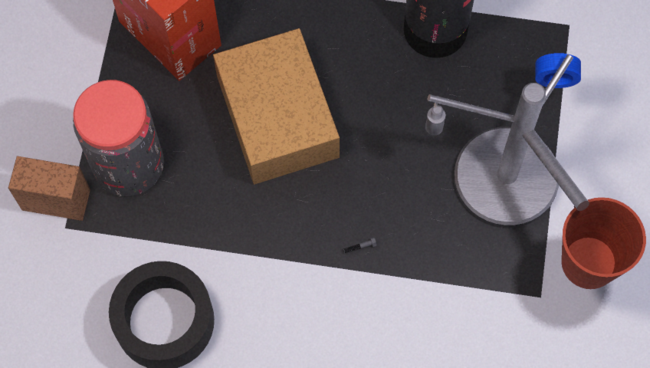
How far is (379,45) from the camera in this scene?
1700 mm

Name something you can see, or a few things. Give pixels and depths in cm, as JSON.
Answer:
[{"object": "plug", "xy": [435, 120], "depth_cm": 147.2}]

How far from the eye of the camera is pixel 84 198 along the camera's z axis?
161.8 cm

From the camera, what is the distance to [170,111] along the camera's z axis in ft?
5.486

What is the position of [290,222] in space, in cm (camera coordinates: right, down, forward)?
(-3.9, 4.4, 162.5)

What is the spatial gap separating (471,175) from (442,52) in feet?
0.511

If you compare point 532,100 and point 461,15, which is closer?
point 532,100

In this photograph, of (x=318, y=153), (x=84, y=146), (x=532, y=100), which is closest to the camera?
(x=532, y=100)

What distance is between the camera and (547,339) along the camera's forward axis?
1578 mm

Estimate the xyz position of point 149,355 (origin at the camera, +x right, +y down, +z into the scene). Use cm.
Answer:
(-18.7, 18.2, 152.5)

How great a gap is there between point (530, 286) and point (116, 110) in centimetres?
49.4

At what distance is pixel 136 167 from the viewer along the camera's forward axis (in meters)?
1.560

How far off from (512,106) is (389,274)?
9.88 inches

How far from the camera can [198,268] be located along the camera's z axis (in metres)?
1.608

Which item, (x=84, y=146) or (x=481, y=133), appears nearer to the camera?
(x=84, y=146)

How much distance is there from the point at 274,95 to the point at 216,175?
0.117m

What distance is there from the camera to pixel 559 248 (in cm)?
161.4

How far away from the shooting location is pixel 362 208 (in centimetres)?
163.0
